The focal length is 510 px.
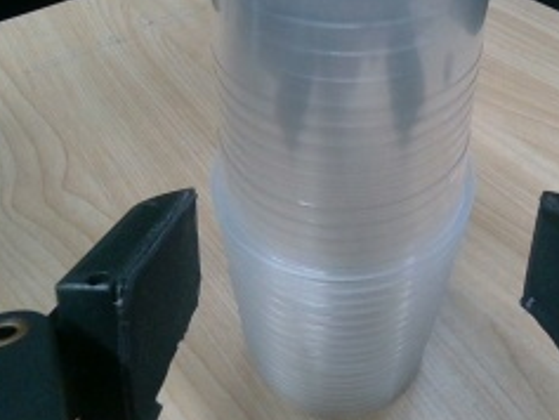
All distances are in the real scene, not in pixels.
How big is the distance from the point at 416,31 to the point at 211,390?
0.514ft

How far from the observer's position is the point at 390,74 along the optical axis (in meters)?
0.088

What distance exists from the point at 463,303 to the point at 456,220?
102 millimetres

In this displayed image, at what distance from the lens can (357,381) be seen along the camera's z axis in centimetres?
16.1

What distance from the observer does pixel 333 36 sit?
8.2 centimetres

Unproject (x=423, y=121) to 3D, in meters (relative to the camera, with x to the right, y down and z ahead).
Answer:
(0.028, -0.017, 0.097)

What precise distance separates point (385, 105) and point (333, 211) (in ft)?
0.086

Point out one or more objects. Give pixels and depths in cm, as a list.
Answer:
- bottom cup (340, 310): 12.8 cm

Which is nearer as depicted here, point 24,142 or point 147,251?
point 147,251

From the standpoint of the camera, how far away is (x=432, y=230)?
0.390 ft

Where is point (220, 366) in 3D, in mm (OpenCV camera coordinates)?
(-23, 61, 202)

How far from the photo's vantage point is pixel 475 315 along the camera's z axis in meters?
0.210

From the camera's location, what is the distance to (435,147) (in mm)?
103

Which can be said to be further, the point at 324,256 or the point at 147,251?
the point at 324,256

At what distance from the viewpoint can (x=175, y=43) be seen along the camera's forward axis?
0.361m

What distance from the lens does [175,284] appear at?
9.0 cm

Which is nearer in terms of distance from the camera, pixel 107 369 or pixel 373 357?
pixel 107 369
